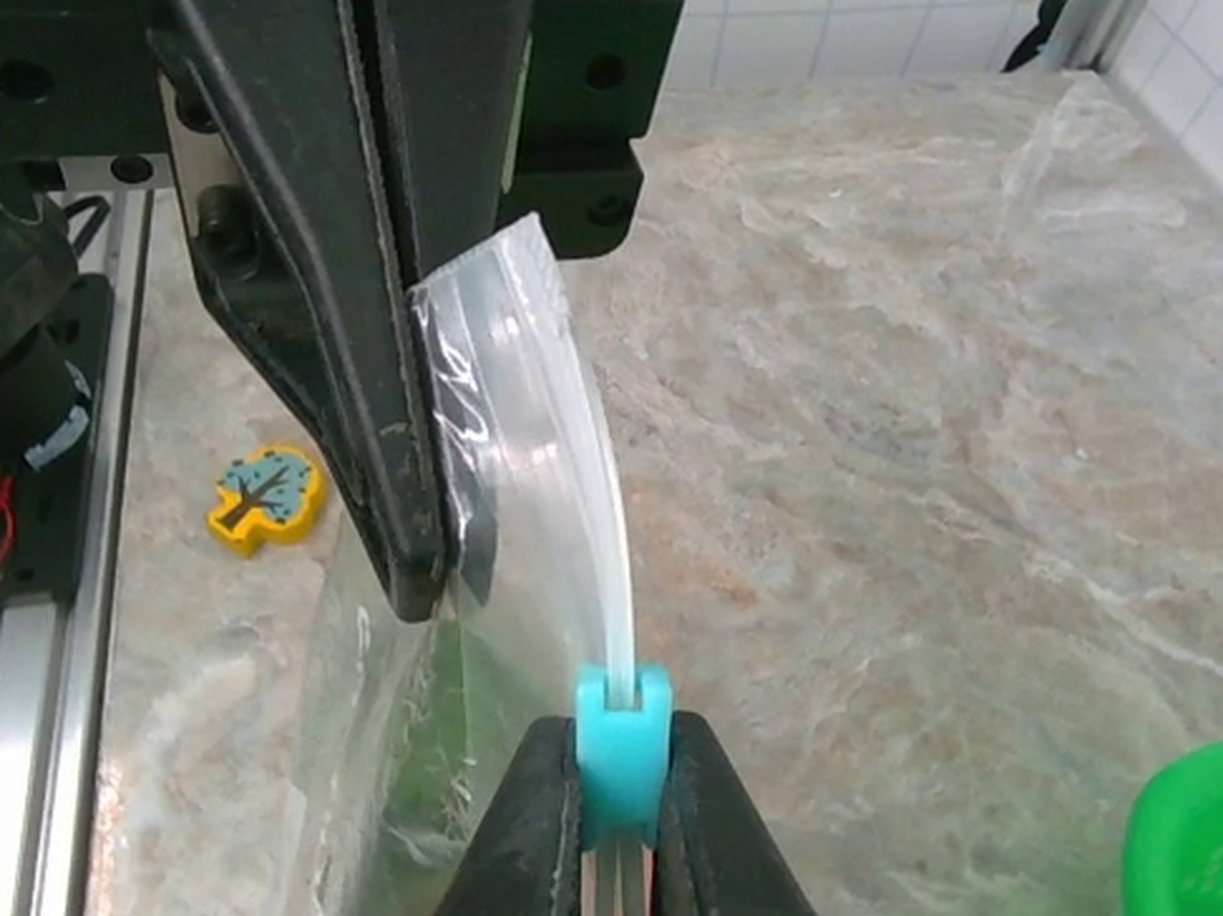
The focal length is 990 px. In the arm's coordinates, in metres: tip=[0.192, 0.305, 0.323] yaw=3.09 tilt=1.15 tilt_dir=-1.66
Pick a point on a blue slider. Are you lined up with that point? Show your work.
Blue slider: at (620, 723)
Going straight down, the gripper lands at: (619, 768)
Error right in the picture ≈ -0.001 m
Error up in the picture ≈ 0.000 m
Picture right, in the arm's axes = (cos(yaw), sin(yaw)) = (cos(3.09), sin(3.09)) = (-0.999, 0.052)
Picture up, in the arm's axes = (-sin(yaw), cos(yaw)) = (-0.052, -0.999)
Move = error right × picture right + error up × picture up = -0.001 × (-0.999, 0.052) + 0.000 × (-0.052, -0.999) = (0.001, 0.000) m
New position = tip + move = (0.192, 0.305) + (0.001, 0.000) = (0.193, 0.305) m
Distance to move = √(0.001² + 0.000²) = 0.001 m
Lined up (within 0.02 m)? 0.001 < 0.02, so yes
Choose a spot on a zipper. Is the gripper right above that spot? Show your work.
Zipper: at (600, 522)
Going straight down, the gripper lands at: (619, 768)
Error right in the picture ≈ -0.003 m
Error up in the picture ≈ 0.018 m
Picture right, in the arm's axes = (cos(yaw), sin(yaw)) = (cos(3.09), sin(3.09)) = (-0.999, 0.052)
Picture up, in the arm's axes = (-sin(yaw), cos(yaw)) = (-0.052, -0.999)
Move = error right × picture right + error up × picture up = -0.003 × (-0.999, 0.052) + 0.018 × (-0.052, -0.999) = (0.002, -0.018) m
New position = tip + move = (0.192, 0.305) + (0.002, -0.018) = (0.194, 0.287) m
Distance to move = √(0.002² + (-0.018)²) = 0.018 m
Lined up (within 0.02 m)? 0.018 < 0.02, so yes
